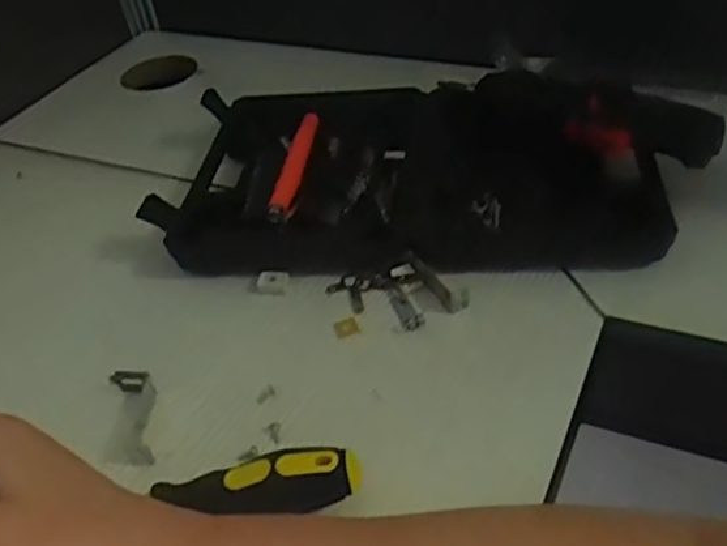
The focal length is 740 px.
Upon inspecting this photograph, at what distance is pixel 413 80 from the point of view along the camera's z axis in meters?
0.664

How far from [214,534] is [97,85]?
68.0cm

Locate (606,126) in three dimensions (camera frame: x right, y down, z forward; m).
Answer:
(0.165, -0.100, 0.500)

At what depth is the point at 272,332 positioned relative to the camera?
0.475 m

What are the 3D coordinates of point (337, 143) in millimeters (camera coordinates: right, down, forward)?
(-22, -108, 617)

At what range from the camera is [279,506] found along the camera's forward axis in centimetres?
35.8

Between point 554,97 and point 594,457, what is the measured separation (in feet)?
0.882

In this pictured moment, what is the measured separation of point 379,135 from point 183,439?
0.299 m

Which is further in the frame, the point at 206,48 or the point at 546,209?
the point at 206,48

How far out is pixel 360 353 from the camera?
453 mm

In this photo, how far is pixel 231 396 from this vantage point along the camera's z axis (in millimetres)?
441

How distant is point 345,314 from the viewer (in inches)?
18.98

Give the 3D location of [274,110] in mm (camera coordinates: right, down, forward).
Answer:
(-77, -142, 653)

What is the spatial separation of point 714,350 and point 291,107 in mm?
397

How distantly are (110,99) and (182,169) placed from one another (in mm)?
197

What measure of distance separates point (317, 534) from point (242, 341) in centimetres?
22.6

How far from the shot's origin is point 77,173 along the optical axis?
66.1 cm

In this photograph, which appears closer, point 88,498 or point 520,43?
point 88,498

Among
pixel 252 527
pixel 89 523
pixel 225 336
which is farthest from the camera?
pixel 225 336

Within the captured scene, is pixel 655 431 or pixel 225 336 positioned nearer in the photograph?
pixel 225 336

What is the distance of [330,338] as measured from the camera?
469mm

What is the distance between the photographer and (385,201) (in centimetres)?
55.8

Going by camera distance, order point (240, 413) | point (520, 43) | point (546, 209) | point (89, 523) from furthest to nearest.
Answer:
1. point (520, 43)
2. point (546, 209)
3. point (240, 413)
4. point (89, 523)
